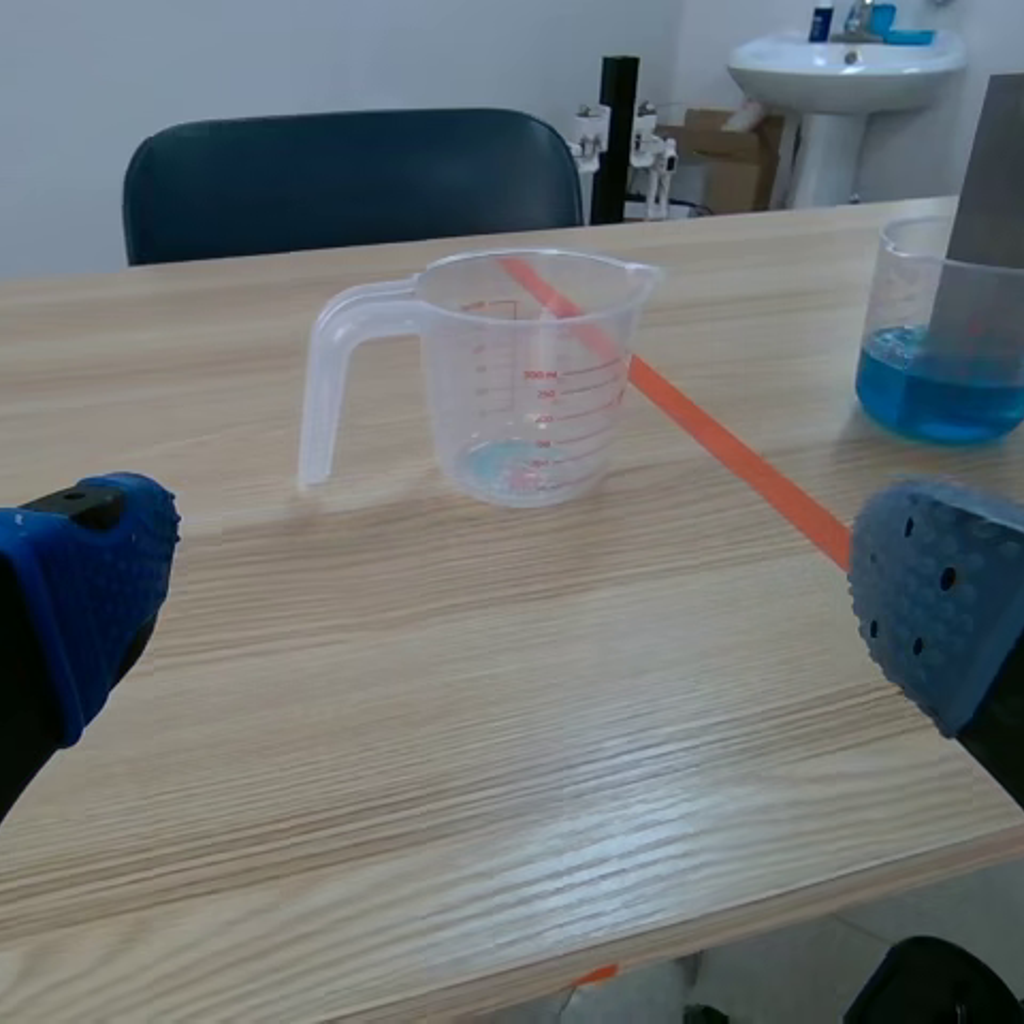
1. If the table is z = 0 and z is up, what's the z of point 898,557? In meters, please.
Its height is 0.132m.
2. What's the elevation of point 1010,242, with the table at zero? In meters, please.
It's 0.090m up.
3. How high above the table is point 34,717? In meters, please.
It's 0.125m up.
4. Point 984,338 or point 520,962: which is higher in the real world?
Point 984,338 is higher.
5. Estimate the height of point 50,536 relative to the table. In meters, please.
It's 0.141m up.
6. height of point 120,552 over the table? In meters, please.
Its height is 0.133m.
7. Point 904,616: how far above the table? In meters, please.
It's 0.127m up.
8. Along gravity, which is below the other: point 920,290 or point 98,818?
It's point 98,818.
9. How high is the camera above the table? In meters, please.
The camera is at 0.190m.
